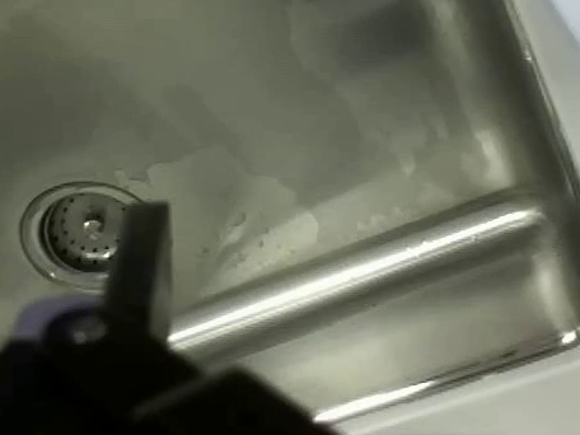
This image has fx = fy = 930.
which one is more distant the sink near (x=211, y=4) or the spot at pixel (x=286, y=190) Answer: The spot at pixel (x=286, y=190), by depth.
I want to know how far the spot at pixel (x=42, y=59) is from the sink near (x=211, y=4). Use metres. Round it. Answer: They're about 0.13 m apart.
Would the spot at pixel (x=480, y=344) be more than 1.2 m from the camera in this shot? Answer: no
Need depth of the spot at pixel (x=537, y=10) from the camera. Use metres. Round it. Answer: 0.48 m.
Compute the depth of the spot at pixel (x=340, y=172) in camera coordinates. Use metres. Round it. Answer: It's 0.71 m away.
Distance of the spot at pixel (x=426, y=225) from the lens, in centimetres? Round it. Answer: The depth is 73 cm.
